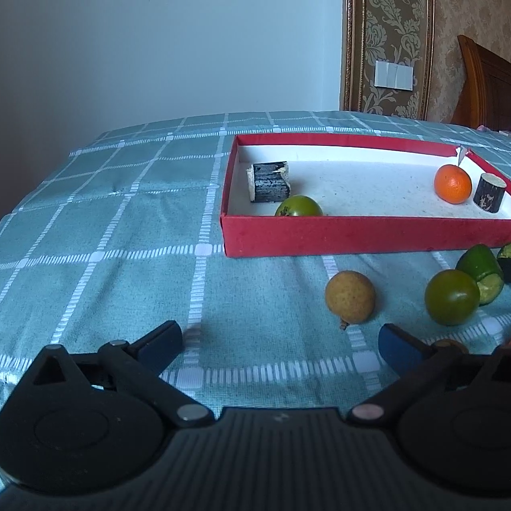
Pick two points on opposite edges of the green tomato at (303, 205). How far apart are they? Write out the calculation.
Physical size: about 2.7 cm
Opposite edges: (279, 205), (318, 205)
Size in the image = 318 - 279 = 39 px
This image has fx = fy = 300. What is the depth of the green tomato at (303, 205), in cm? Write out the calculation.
Distance = focal length * physical size / size in the image = 300 * 2.7 / 39 = 20.8 cm
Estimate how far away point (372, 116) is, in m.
0.604
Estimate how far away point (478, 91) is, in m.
0.889
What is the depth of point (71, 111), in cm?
59.7
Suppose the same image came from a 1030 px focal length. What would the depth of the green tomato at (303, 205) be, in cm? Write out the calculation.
Distance = focal length * physical size / size in the image = 1030 * 2.7 / 39 = 71.3 cm
